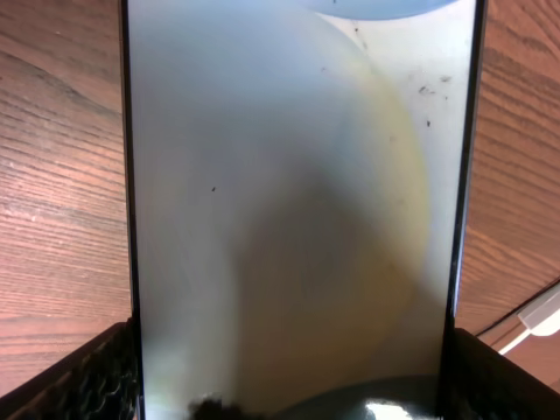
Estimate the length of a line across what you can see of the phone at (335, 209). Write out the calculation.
Actual size: about 7.1 cm
Opposite edges: (128, 209), (464, 209)
Size in pixels = 464 - 128 = 336 px
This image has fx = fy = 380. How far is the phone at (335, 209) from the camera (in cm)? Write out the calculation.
Distance = focal length * actual size / size in pixels = 380 * 7.1 / 336 = 8.0 cm
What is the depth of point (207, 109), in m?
0.074
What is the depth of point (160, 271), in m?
0.082
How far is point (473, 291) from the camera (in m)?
0.378
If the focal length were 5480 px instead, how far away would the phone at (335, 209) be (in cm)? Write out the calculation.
Distance = focal length * actual size / size in pixels = 5480 * 7.1 / 336 = 115.8 cm
